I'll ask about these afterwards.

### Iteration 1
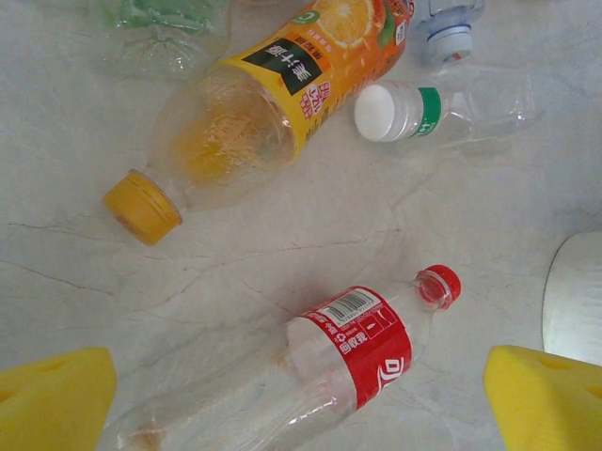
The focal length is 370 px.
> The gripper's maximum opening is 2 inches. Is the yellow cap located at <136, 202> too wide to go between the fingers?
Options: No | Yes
No
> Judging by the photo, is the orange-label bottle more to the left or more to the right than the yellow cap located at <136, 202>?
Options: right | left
right
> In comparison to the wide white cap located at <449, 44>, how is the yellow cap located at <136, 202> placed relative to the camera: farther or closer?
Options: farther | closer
closer
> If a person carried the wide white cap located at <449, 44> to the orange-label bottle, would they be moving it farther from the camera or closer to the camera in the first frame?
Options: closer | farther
closer
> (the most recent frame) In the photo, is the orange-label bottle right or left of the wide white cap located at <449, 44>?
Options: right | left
left

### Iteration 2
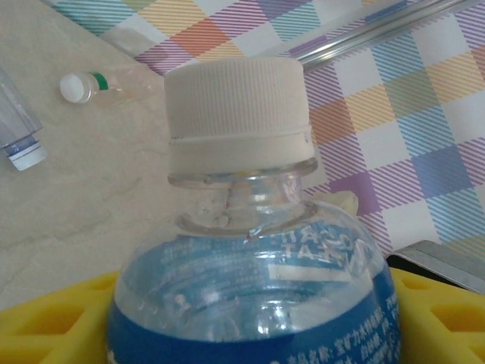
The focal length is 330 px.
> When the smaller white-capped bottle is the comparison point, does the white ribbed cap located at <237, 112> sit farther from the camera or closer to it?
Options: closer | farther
closer
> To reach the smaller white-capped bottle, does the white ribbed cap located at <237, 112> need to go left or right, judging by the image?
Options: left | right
left
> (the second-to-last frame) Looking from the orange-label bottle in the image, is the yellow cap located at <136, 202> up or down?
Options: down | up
down
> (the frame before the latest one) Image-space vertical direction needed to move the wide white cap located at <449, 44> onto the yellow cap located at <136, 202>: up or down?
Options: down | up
down
